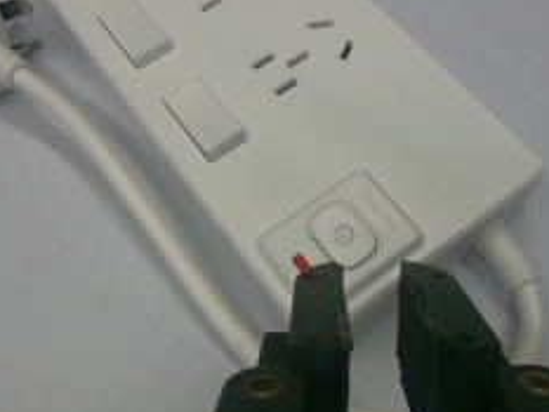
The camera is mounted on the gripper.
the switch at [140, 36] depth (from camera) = 17 cm
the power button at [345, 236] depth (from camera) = 14 cm
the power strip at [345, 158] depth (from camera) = 15 cm
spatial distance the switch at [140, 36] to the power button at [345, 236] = 10 cm
